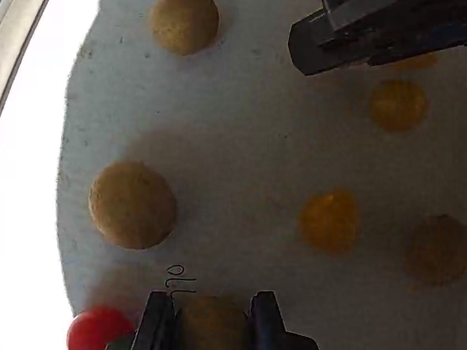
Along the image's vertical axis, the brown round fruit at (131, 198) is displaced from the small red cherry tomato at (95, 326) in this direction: up.
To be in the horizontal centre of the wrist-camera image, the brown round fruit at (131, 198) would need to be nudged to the right.
